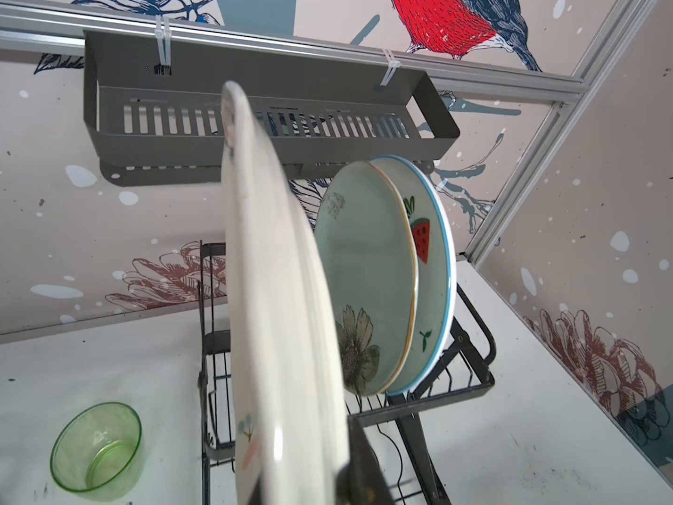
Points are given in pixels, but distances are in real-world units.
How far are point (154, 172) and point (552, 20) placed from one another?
0.658 m

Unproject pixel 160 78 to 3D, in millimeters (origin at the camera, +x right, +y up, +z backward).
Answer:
(-192, 177, -332)

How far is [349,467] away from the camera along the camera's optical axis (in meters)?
0.071

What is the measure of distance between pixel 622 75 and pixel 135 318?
957 millimetres

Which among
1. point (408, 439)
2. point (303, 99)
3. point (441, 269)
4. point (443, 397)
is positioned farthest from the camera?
point (408, 439)

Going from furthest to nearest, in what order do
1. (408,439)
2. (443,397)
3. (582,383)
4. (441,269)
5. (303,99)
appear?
(582,383) → (408,439) → (303,99) → (443,397) → (441,269)

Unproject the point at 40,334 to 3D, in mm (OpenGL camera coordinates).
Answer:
(-475, -122, -481)

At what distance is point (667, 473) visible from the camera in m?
0.618

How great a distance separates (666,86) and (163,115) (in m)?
0.760

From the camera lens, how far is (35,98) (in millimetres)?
334

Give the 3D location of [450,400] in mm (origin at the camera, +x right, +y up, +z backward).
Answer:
(103, -126, -297)

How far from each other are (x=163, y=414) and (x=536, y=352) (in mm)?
712

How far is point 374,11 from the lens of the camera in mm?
432

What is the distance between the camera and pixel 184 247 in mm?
540

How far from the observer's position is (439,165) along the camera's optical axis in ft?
2.210

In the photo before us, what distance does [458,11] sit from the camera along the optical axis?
47.9cm

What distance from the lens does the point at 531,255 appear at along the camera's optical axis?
78.5 centimetres

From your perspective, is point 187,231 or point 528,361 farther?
point 528,361

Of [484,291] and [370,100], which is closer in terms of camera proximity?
[370,100]

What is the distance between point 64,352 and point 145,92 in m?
0.399

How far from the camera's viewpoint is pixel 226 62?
0.343m

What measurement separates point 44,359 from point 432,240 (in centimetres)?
57.9

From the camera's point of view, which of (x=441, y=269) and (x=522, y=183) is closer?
(x=441, y=269)
